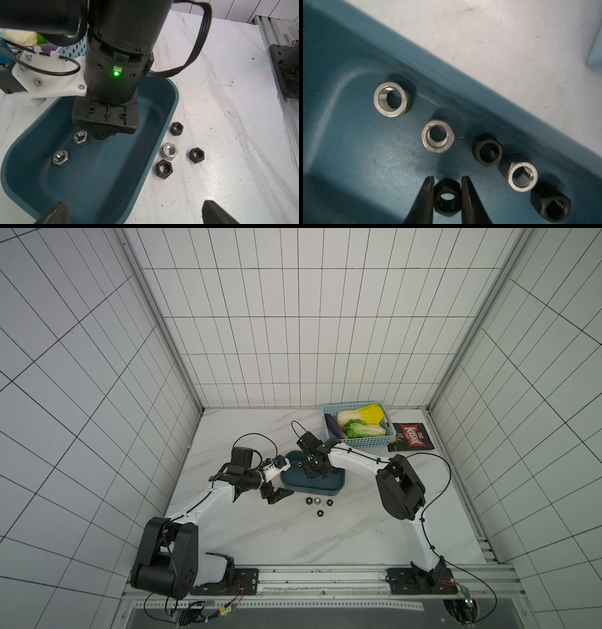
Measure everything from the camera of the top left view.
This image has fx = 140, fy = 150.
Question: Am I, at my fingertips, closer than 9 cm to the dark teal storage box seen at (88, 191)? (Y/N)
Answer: N

